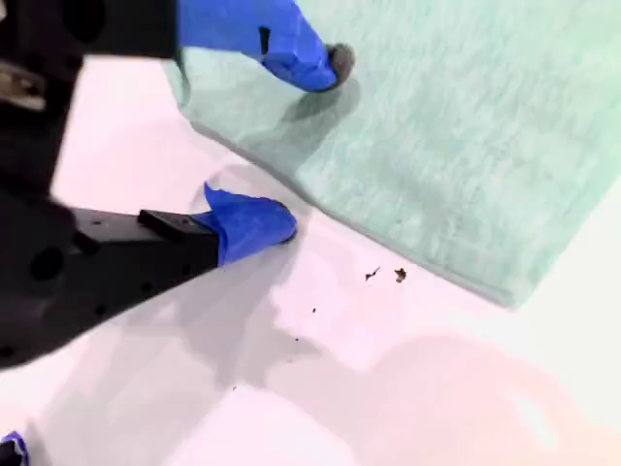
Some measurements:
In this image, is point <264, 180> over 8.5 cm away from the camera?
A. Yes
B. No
A
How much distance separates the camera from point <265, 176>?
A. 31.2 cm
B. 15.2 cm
B
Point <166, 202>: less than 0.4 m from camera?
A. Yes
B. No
A
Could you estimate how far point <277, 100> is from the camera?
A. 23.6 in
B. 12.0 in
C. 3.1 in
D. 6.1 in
D
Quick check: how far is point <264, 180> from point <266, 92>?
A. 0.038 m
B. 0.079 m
A
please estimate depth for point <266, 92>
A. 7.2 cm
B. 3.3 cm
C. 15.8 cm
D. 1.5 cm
C
